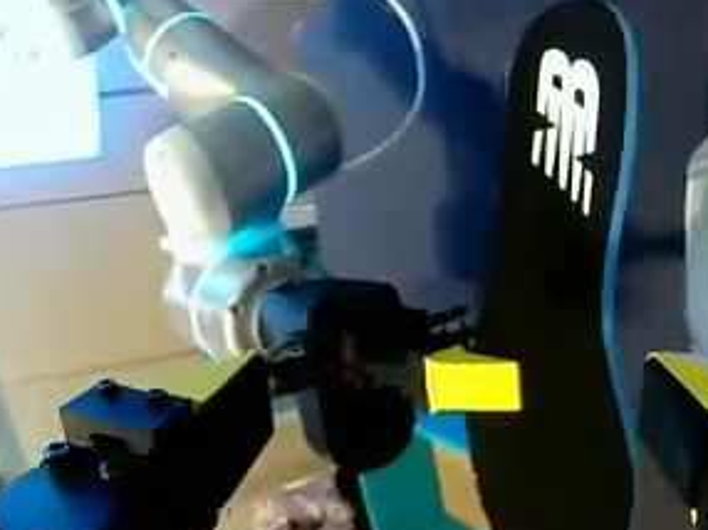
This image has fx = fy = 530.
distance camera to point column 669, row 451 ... 9 centimeters
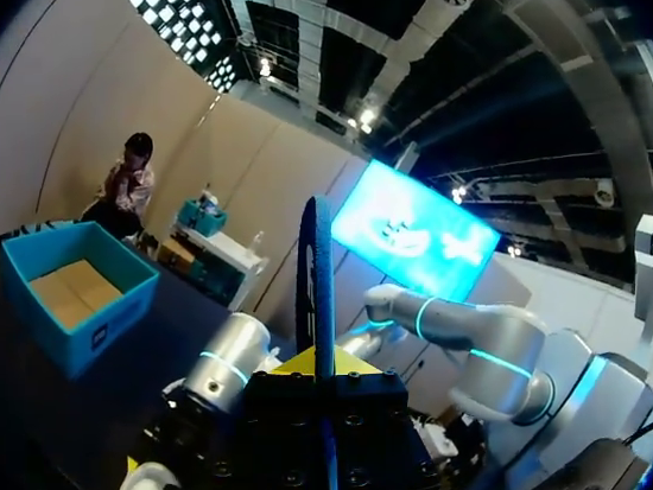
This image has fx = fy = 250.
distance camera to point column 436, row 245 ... 148 centimeters
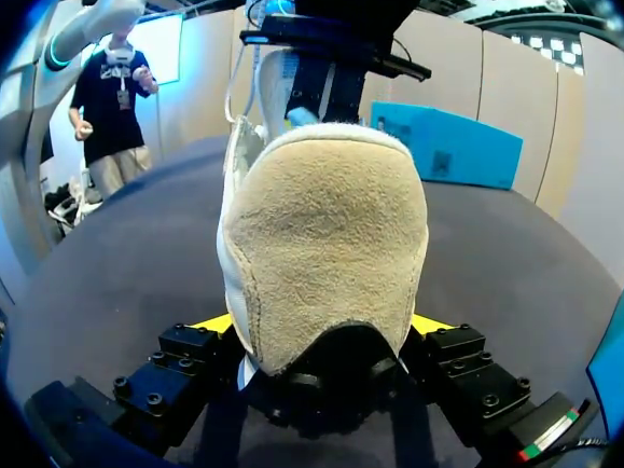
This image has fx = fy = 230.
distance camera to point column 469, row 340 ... 6 centimeters
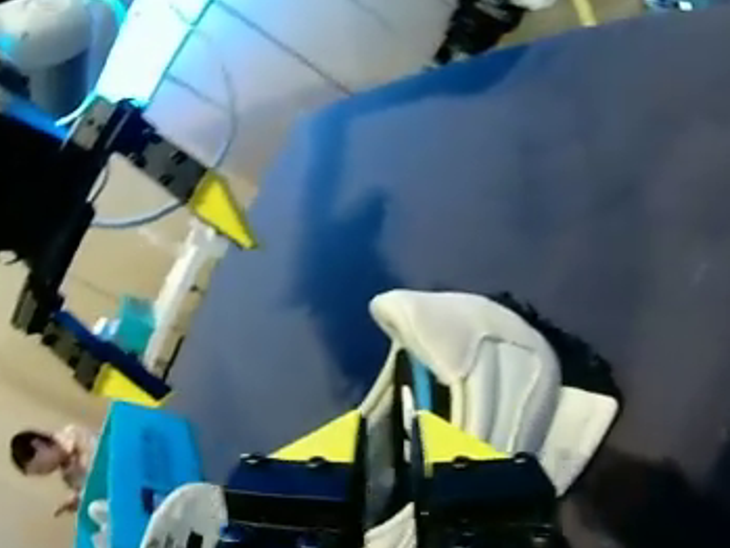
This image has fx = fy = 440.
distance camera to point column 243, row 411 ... 54 centimeters
